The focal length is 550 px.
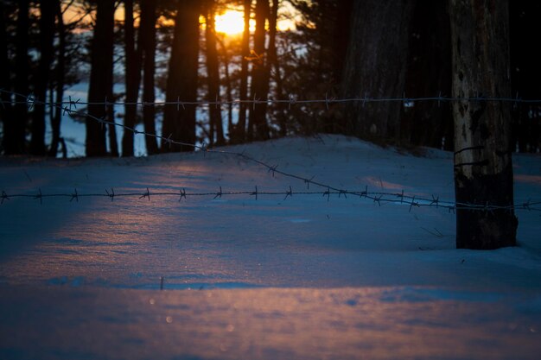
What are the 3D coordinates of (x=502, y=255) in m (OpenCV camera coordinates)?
(1.44, 0.47, 3.41)

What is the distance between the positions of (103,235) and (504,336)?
2.71m

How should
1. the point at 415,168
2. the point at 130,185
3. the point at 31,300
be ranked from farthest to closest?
the point at 415,168 → the point at 130,185 → the point at 31,300

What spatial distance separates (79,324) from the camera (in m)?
2.35

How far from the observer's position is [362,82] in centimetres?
1069

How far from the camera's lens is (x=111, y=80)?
20.3m

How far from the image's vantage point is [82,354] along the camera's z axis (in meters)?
2.09

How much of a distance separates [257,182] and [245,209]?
4.66ft

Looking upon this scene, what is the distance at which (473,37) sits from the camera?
3.43 metres

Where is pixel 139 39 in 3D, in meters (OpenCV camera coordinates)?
(-4.75, -5.11, 19.97)

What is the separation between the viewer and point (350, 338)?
2270mm

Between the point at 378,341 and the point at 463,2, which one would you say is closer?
the point at 378,341

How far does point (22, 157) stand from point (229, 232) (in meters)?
9.34

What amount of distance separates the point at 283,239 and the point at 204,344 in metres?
1.79

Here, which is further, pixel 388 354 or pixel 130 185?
pixel 130 185

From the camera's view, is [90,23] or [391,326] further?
[90,23]

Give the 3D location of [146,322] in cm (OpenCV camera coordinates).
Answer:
(-54, 62, 239)

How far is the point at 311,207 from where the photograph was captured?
511cm

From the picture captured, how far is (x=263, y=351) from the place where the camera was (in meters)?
2.14

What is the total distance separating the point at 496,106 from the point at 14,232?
341 cm

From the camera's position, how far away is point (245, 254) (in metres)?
3.49

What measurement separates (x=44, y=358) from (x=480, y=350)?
169cm

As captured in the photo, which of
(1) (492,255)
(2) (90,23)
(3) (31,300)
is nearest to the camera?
(3) (31,300)
